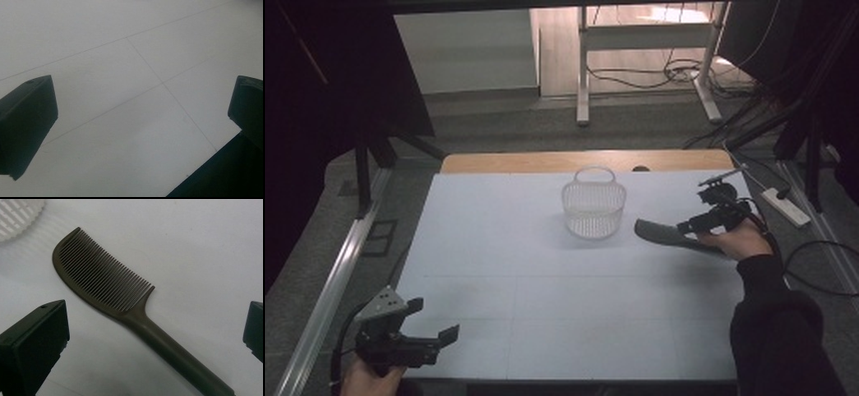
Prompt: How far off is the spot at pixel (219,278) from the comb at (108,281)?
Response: 106 millimetres

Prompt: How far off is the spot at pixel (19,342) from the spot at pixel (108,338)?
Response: 111 millimetres

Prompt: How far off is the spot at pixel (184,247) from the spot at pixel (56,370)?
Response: 169 millimetres

